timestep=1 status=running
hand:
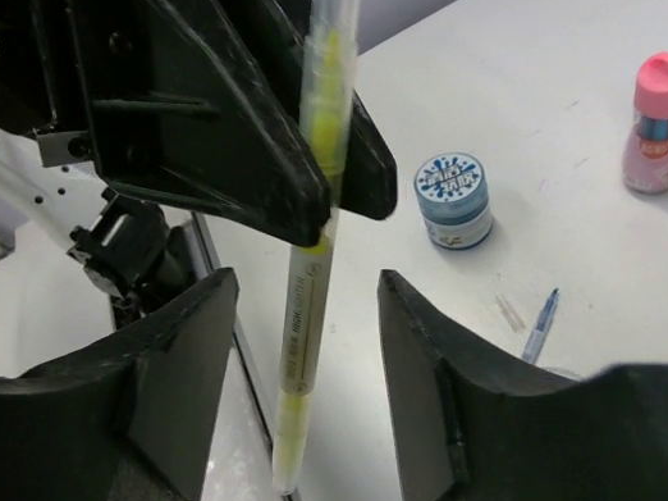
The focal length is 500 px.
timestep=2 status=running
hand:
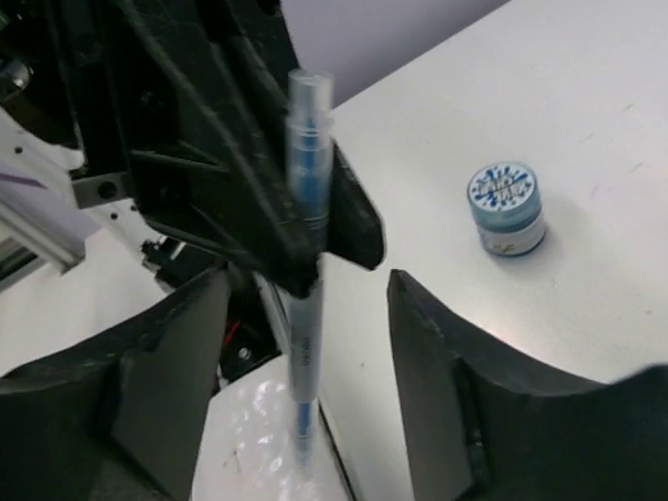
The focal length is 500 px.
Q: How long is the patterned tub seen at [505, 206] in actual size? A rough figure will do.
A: 4 inches
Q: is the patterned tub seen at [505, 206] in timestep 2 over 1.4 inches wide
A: yes
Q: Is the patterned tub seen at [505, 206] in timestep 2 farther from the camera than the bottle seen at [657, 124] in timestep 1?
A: yes
